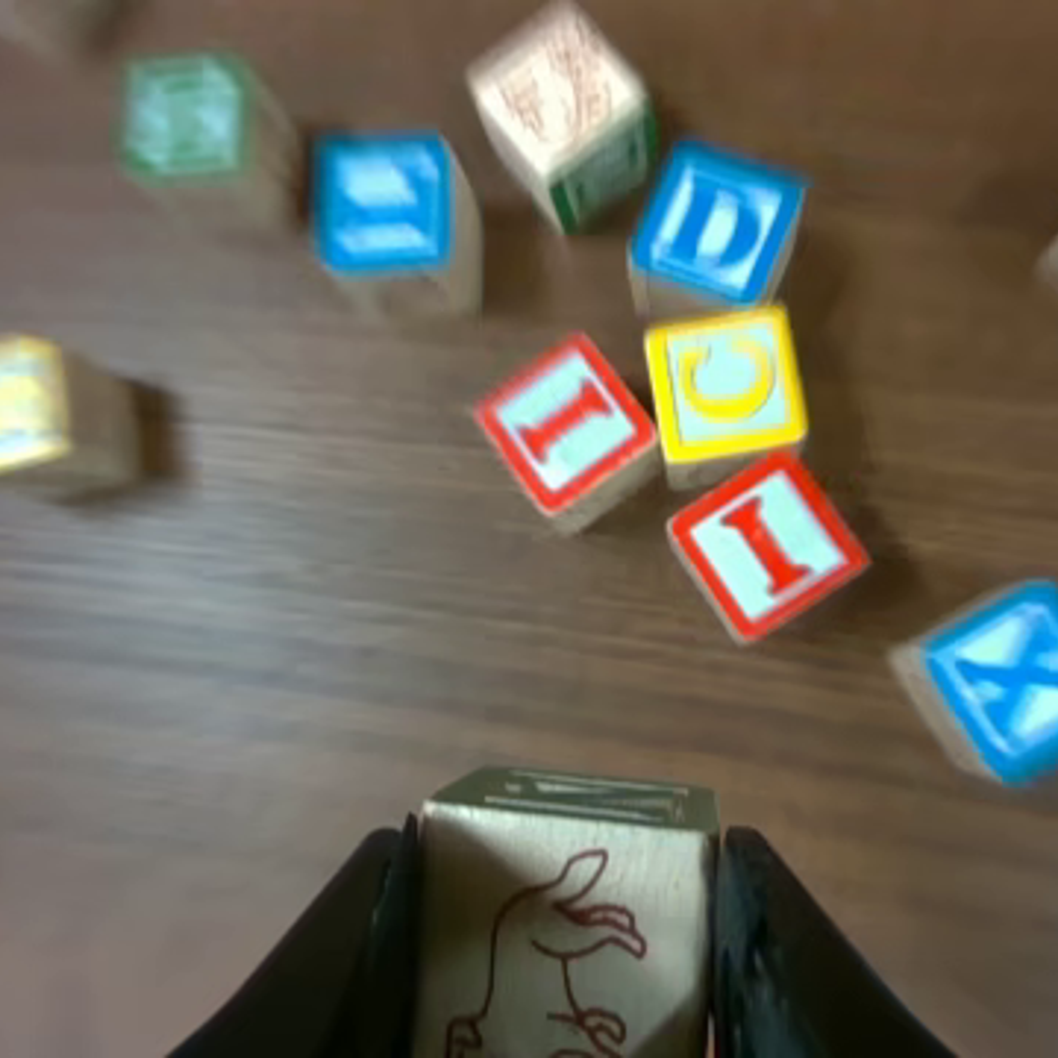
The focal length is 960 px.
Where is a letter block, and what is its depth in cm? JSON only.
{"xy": [562, 421], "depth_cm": 20.3}
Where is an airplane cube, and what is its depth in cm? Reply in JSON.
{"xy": [562, 104], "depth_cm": 21.1}
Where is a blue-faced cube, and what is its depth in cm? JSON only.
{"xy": [1012, 677], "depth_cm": 18.3}
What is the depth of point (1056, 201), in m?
0.226
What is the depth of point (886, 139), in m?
0.234
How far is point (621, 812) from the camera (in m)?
0.093
